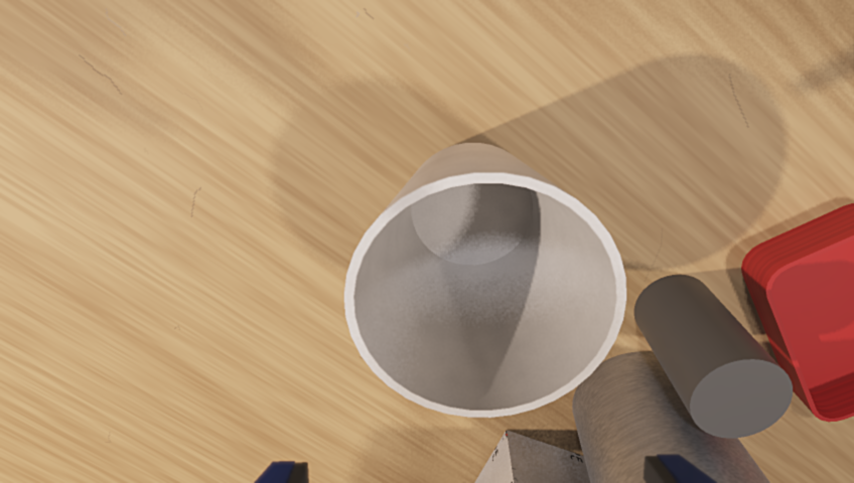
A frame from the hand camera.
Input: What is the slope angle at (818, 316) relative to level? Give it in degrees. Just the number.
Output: 0
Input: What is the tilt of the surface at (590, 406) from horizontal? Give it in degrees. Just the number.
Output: 88
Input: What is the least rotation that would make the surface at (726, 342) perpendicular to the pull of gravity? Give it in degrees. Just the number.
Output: 90
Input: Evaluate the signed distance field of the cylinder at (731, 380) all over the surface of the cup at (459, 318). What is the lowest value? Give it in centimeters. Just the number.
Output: 5.5
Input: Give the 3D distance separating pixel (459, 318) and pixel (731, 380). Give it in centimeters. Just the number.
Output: 10.7
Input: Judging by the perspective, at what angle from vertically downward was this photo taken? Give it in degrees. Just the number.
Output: 24
